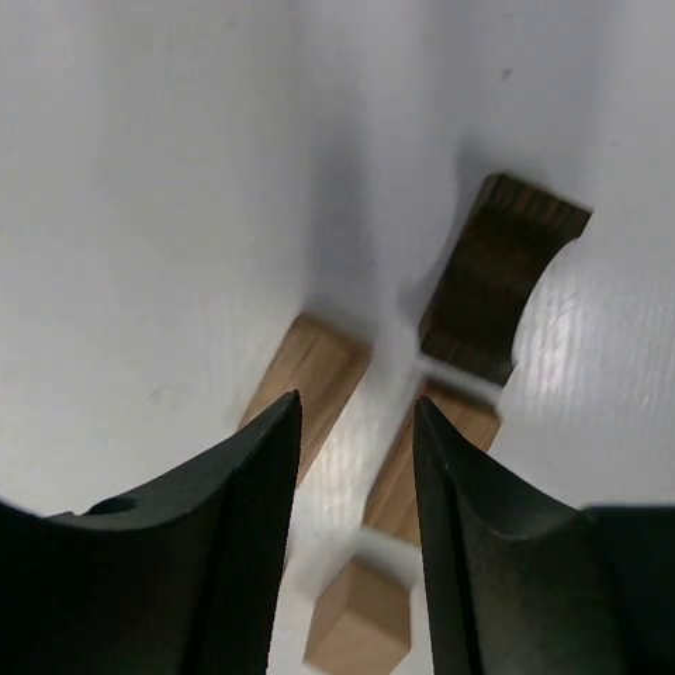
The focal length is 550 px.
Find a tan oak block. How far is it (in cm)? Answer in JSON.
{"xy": [357, 636], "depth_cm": 19.9}
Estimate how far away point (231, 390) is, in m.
0.209
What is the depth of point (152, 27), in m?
0.178
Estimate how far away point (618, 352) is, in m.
0.197
